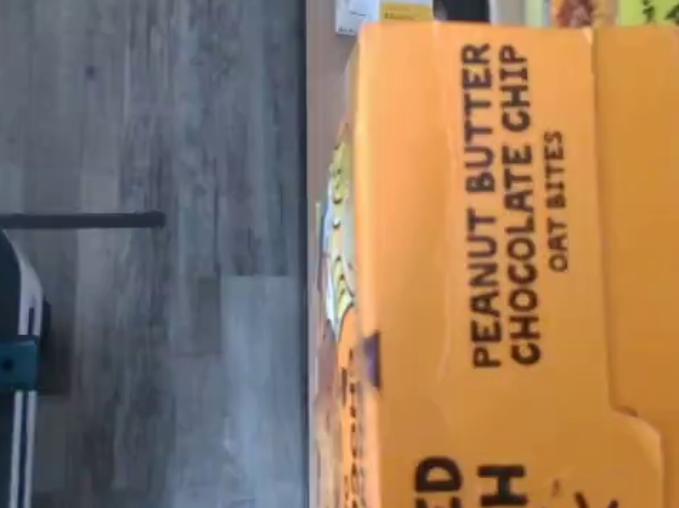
What's the z-distance of the spot at pixel column 112, row 118 from the camera? Use mm. Digits only.
1093
Kindly provide the distance between the spot at pixel column 267, row 314 and the spot at pixel column 83, row 364. Use mm. Digits only.
225
How far off is the spot at pixel column 318, row 160 from whoever took this picture? Use mm. Digits only.
1042
Depth reading at the spot at pixel column 83, row 364? Use mm. Digits only.
1013
depth from camera for the spot at pixel column 166, row 292
Use mm. Digits only.
1050
